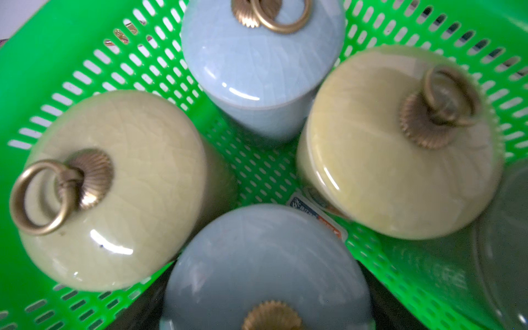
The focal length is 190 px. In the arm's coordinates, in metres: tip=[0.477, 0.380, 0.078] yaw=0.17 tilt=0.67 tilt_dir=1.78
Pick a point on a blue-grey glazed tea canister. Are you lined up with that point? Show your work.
Blue-grey glazed tea canister: at (264, 268)
Spot straight below the gripper: (265, 268)
Error right in the picture ≈ 0.000 m
Error up in the picture ≈ 0.009 m
Picture right, in the arm's axes = (cos(yaw), sin(yaw)) = (cos(0.17), sin(0.17)) = (0.986, 0.169)
Picture up, in the arm's axes = (-sin(yaw), cos(yaw)) = (-0.169, 0.986)
Move = error right × picture right + error up × picture up = 0.000 × (0.986, 0.169) + 0.009 × (-0.169, 0.986) = (-0.002, 0.009) m
New position = tip + move = (0.477, 0.380) + (-0.002, 0.009) = (0.475, 0.389) m
Distance to move = √((-0.002)² + 0.009²) = 0.009 m
Lined up (within 0.02 m)? 0.009 < 0.02, so yes
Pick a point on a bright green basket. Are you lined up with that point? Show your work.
Bright green basket: at (59, 64)
Spot straight below the gripper: (265, 268)
Error right in the picture ≈ -0.100 m
Error up in the picture ≈ 0.090 m
Picture right, in the arm's axes = (cos(yaw), sin(yaw)) = (cos(0.17), sin(0.17)) = (0.986, 0.169)
Picture up, in the arm's axes = (-sin(yaw), cos(yaw)) = (-0.169, 0.986)
Move = error right × picture right + error up × picture up = -0.100 × (0.986, 0.169) + 0.090 × (-0.169, 0.986) = (-0.114, 0.072) m
New position = tip + move = (0.477, 0.380) + (-0.114, 0.072) = (0.363, 0.452) m
Distance to move = √((-0.114)² + 0.072²) = 0.135 m
Lined up (within 0.02 m)? 0.135 ≥ 0.02, so no
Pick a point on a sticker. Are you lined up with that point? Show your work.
Sticker: at (297, 202)
Spot straight below the gripper: (265, 268)
Error right in the picture ≈ 0.026 m
Error up in the picture ≈ 0.032 m
Picture right, in the arm's axes = (cos(yaw), sin(yaw)) = (cos(0.17), sin(0.17)) = (0.986, 0.169)
Picture up, in the arm's axes = (-sin(yaw), cos(yaw)) = (-0.169, 0.986)
Move = error right × picture right + error up × picture up = 0.026 × (0.986, 0.169) + 0.032 × (-0.169, 0.986) = (0.020, 0.036) m
New position = tip + move = (0.477, 0.380) + (0.020, 0.036) = (0.497, 0.416) m
Distance to move = √(0.020² + 0.036²) = 0.041 m
Lined up (within 0.02 m)? 0.041 ≥ 0.02, so no
